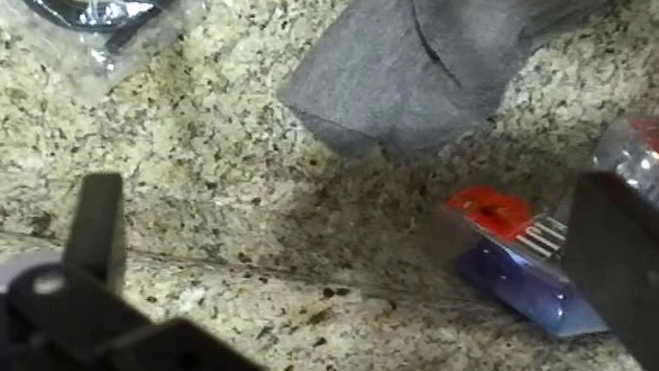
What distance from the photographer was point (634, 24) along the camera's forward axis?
645 millimetres

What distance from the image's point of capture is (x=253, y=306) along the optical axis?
0.595m

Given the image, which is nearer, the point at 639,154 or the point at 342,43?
the point at 342,43

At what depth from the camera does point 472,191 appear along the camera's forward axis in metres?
0.668

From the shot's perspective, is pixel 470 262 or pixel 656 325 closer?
pixel 656 325

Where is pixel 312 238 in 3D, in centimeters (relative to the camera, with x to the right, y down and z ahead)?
(-1.5, 4.3, 68.2)

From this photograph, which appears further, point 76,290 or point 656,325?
point 656,325

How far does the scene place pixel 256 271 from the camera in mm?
618

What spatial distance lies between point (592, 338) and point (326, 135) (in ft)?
0.817

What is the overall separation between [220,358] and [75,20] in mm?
490

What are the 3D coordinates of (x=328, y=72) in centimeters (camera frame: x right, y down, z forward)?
(-0.1, -8.1, 59.2)

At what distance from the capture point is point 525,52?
576mm

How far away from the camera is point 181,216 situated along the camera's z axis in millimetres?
652

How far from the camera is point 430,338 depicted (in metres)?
0.636

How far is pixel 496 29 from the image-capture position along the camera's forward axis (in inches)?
20.58

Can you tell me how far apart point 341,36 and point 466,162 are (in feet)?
0.572

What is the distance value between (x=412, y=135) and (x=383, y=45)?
0.076 metres
